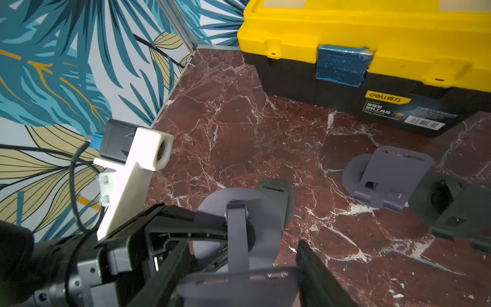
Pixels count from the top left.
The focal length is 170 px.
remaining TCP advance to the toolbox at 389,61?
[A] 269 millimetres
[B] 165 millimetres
[B]

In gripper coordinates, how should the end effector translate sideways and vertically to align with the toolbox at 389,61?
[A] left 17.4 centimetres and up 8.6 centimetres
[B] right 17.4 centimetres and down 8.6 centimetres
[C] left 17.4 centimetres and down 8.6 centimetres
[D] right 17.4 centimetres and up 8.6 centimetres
[D]

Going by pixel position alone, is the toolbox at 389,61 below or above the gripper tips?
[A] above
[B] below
[A]

